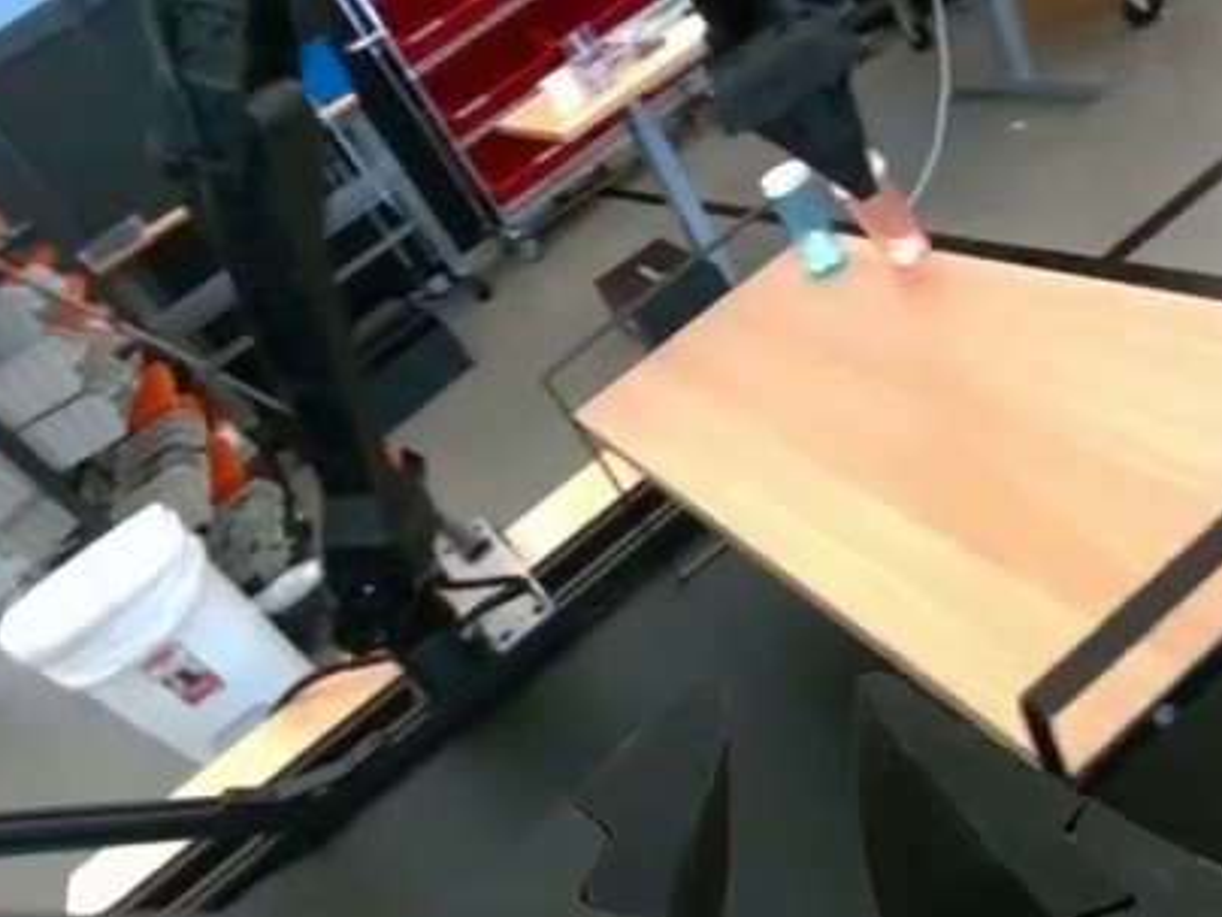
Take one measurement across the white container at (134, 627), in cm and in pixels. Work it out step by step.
True size ≈ 39.5 cm
Edges: (99, 701), (223, 577)
Size in pixels = √((223 - 99)² + (701 - 577)²) = 175 px
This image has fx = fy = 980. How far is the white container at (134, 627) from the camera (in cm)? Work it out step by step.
Distance = focal length × true size / size in pixels = 980 × 39.5 / 175 = 221.2 cm
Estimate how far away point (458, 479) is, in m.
3.10
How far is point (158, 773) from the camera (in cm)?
252.1
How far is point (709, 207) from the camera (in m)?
3.71
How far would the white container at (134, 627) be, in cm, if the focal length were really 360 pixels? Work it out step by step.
Distance = focal length × true size / size in pixels = 360 × 39.5 / 175 = 81.3 cm
